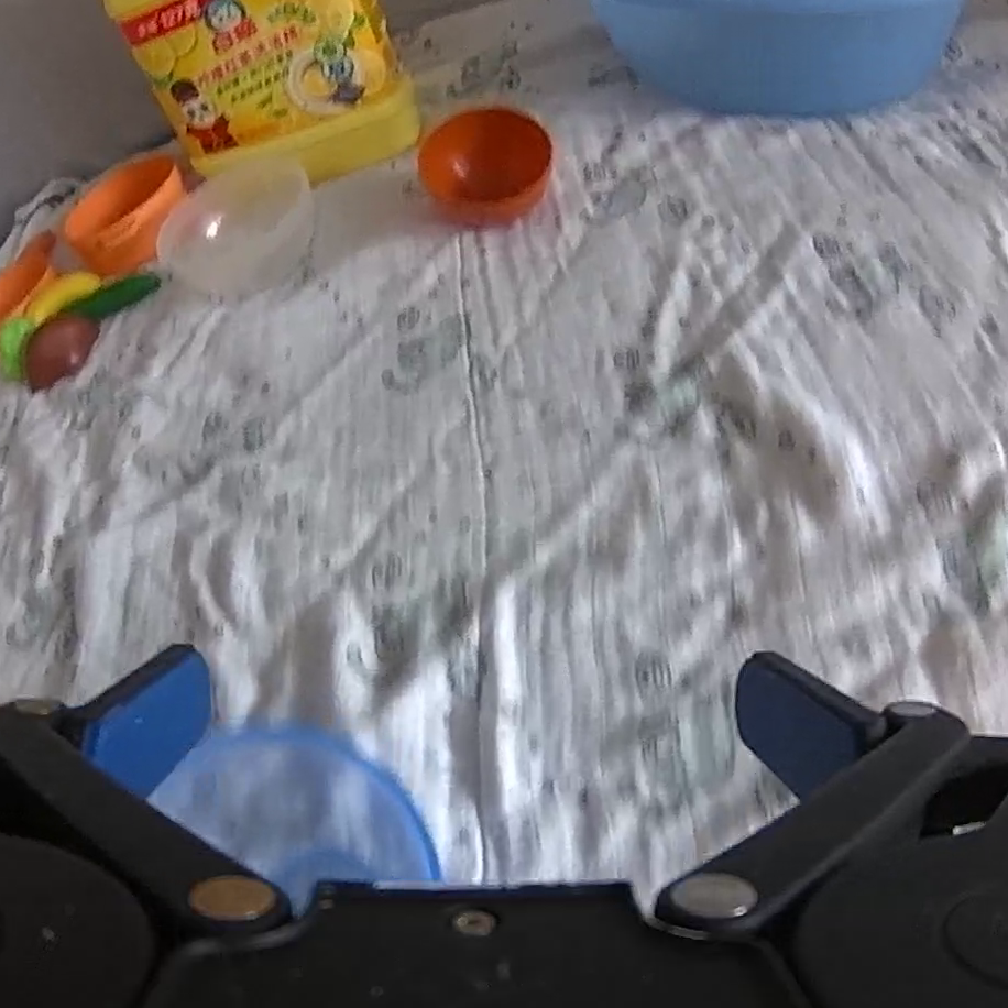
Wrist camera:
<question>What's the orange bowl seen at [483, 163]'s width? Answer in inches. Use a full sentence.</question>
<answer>The width of the orange bowl seen at [483, 163] is 2.6in.</answer>
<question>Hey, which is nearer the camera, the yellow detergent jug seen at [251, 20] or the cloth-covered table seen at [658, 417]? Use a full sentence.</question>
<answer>When the yellow detergent jug seen at [251, 20] and the cloth-covered table seen at [658, 417] are compared by distance to the camera, the closer is the cloth-covered table.</answer>
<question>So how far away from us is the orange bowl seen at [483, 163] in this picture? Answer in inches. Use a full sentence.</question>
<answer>The distance between the lens and the orange bowl seen at [483, 163] is 15.6in.</answer>
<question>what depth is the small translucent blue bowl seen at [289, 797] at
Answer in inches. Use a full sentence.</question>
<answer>Measured from the camera, the small translucent blue bowl seen at [289, 797] is 9.5in away.</answer>
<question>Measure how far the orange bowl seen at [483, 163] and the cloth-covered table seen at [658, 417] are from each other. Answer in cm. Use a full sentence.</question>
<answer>The orange bowl seen at [483, 163] and the cloth-covered table seen at [658, 417] sit about 18.1cm from each other.</answer>
